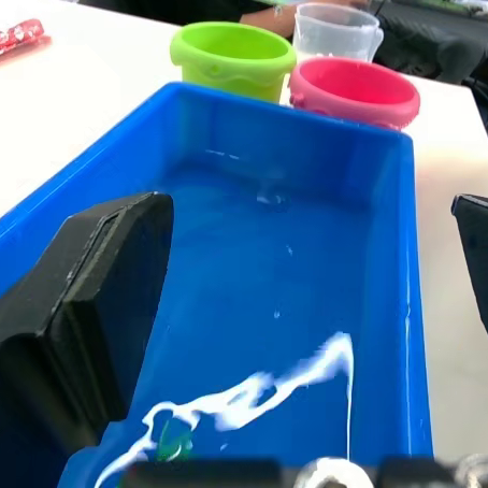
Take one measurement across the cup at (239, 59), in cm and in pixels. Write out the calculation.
Physical size ≈ 10.3 cm
Endpoints: (172, 43), (290, 71)
Size in pixels = √((290 - 172)² + (71 - 43)²) = 121 px
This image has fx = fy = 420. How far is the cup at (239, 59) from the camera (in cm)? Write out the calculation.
Depth = focal length · physical size / size in pixels = 420 · 10.3 / 121 = 35.8 cm
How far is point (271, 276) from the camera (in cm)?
27.5
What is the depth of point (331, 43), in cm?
47.1
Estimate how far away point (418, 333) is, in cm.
17.3
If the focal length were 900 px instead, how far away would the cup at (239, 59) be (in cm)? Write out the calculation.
Depth = focal length · physical size / size in pixels = 900 · 10.3 / 121 = 76.6 cm
